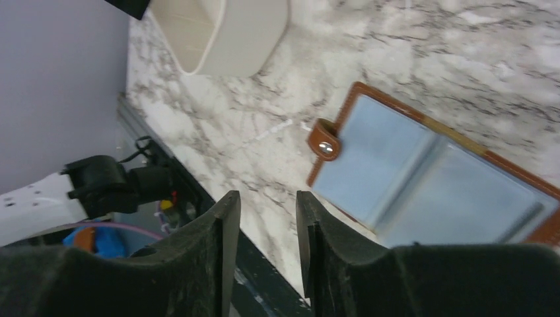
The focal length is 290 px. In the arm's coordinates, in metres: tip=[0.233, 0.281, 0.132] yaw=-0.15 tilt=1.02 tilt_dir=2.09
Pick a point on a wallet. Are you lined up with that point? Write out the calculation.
Wallet: at (417, 181)
Going straight down, the gripper lands at: (367, 169)
Gap right in the image ≈ 0.036 m
Gap up in the image ≈ -0.005 m
Image right, in the arm's axes = (cos(yaw), sin(yaw)) = (cos(-0.15), sin(-0.15)) = (0.989, -0.149)
Image up, in the arm's axes = (-sin(yaw), cos(yaw)) = (0.149, 0.989)
Move = gap right × image right + gap up × image up = 0.036 × (0.989, -0.149) + (-0.005) × (0.149, 0.989) = (0.035, -0.010) m
Target = tip + move = (0.233, 0.281) + (0.035, -0.010) = (0.268, 0.271) m
Distance to move = √(0.035² + (-0.010)²) = 0.036 m
Lined up (within 0.02 m)? 0.036 ≥ 0.02, so no
